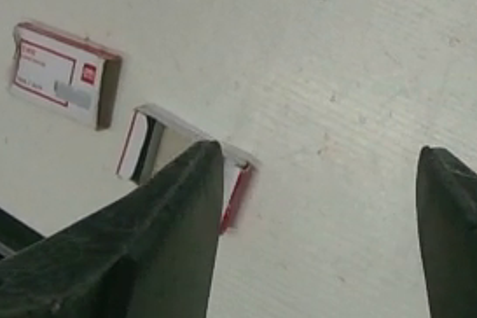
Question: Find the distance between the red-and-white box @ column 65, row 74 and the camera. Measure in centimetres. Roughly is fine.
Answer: Roughly 36cm.

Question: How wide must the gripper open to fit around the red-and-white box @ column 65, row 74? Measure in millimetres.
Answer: About 40mm.

